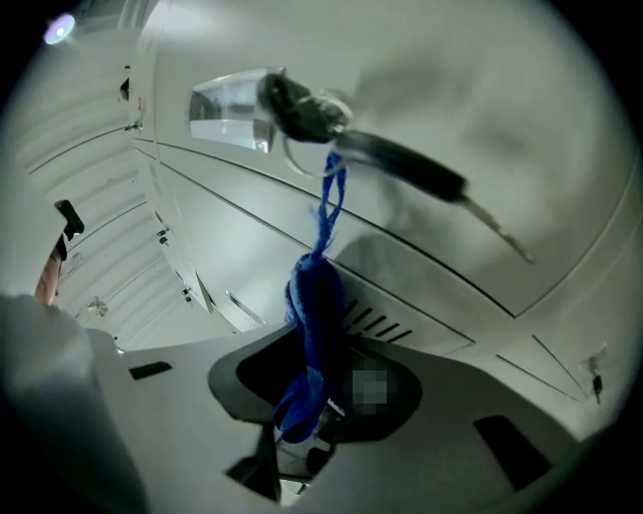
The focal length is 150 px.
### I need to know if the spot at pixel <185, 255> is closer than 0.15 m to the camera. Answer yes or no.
No

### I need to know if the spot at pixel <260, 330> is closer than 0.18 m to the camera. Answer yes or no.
Yes

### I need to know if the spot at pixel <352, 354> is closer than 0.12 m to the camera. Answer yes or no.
Yes

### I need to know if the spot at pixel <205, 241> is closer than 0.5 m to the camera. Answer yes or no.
Yes

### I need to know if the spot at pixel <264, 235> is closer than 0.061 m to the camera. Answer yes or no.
No

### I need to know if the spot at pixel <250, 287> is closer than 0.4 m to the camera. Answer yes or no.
Yes

